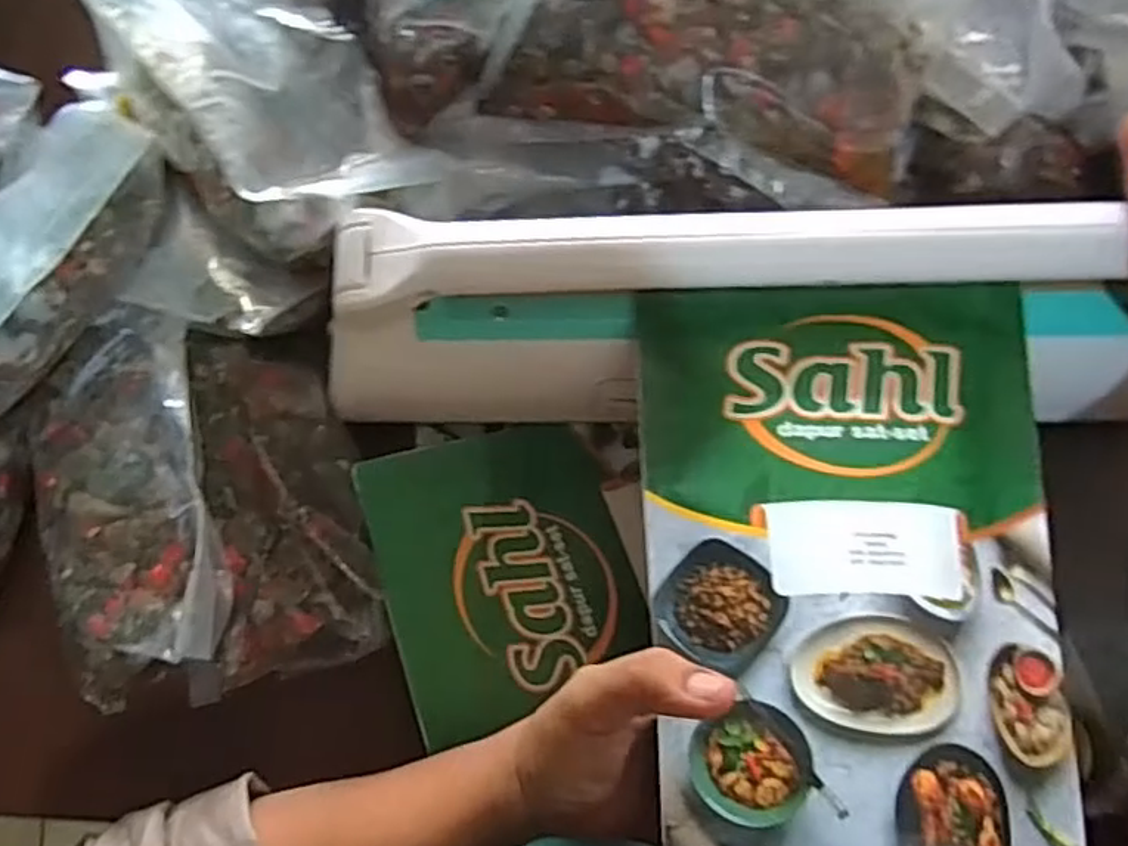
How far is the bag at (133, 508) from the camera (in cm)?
38.3
